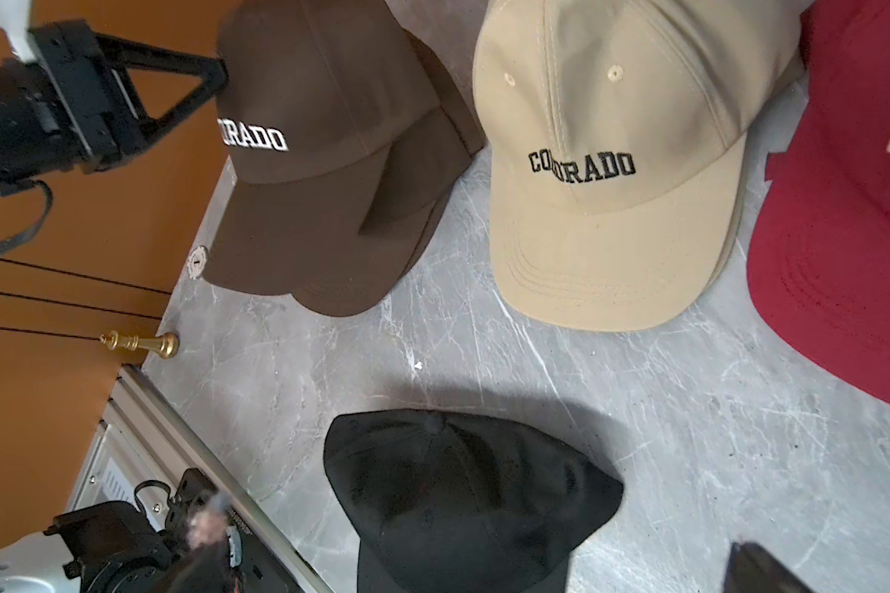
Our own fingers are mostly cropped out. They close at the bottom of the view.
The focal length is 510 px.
> How far ahead of your fingertips is the brown cap @ 330,111, counting only the way the gripper faces, in centimetres?
The axial distance from the jaws to the brown cap @ 330,111 is 30.3cm.
> How far apart are the fingertips and the beige cap @ 638,36, in centimetres?
The straight-line distance between the gripper tips and the beige cap @ 638,36 is 27.4cm.
> Robot self-check: advance 30cm in gripper direction; still short of the plain black fabric baseball cap @ 471,500? Return a boolean.
False
> how about the brown cap @ 330,111, up or down from the gripper's centerline in the gripper cam?
In image space, the end effector points at the brown cap @ 330,111 after moving up.
> Give me the side offset to the brown cap @ 330,111, measured from the fingertips. Measure in centimetres.
The horizontal offset in the image from the tool tip to the brown cap @ 330,111 is 10.2cm to the left.
> I need to line up with the plain black fabric baseball cap @ 471,500. How far sideways, in centimetres?
The horizontal offset in the image from the tool tip to the plain black fabric baseball cap @ 471,500 is 0.3cm to the left.
